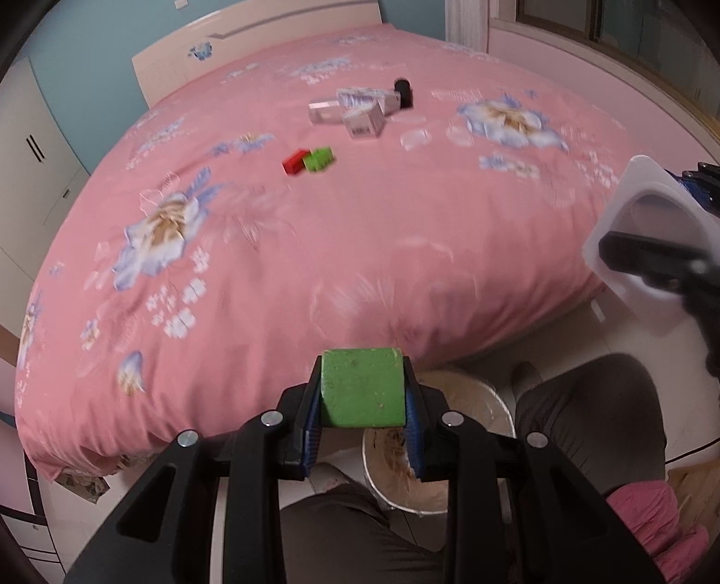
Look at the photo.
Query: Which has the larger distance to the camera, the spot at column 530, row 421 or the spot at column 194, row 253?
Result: The spot at column 530, row 421 is the farther one.
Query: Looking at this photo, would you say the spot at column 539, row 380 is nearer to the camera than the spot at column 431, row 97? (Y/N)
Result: N.
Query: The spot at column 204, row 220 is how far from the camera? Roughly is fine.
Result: Roughly 33 cm.
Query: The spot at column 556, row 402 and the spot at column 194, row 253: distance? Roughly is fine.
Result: Straight line: 57 cm.
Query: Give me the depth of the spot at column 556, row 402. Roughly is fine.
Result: It's roughly 36 cm from the lens.
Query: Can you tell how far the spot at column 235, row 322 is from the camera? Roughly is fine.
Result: That's 22 cm.
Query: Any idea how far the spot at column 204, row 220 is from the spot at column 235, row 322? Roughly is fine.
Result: Straight line: 19 cm.
